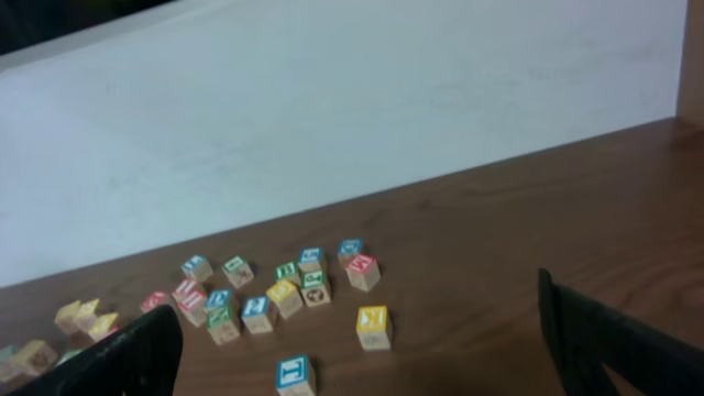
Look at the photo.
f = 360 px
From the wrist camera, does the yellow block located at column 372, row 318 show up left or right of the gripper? Right.
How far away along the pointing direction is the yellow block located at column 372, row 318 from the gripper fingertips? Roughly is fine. About 0.21 m.
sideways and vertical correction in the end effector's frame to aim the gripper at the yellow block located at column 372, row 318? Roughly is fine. 0.02 m right and 0.20 m down.
